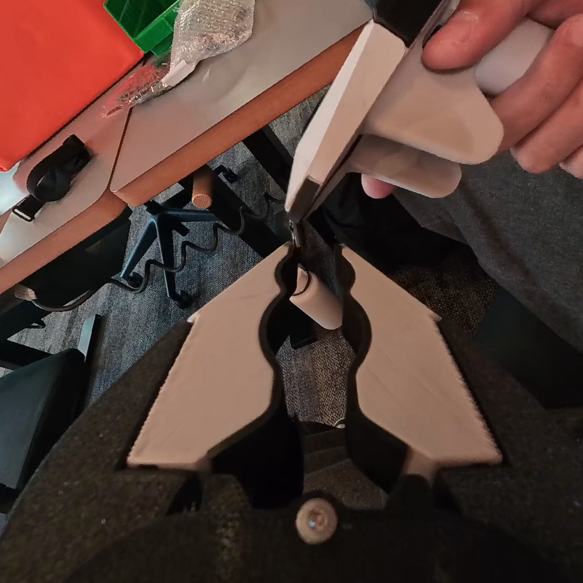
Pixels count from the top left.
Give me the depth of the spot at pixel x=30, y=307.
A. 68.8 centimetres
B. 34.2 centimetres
A
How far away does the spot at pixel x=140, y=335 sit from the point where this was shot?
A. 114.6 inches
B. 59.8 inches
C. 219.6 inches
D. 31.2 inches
B
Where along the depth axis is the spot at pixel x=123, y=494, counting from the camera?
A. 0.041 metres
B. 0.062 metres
B
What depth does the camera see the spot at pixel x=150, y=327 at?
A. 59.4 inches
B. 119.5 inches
A
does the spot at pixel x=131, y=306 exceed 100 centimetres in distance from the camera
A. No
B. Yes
B
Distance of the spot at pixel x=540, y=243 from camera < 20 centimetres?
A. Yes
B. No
B
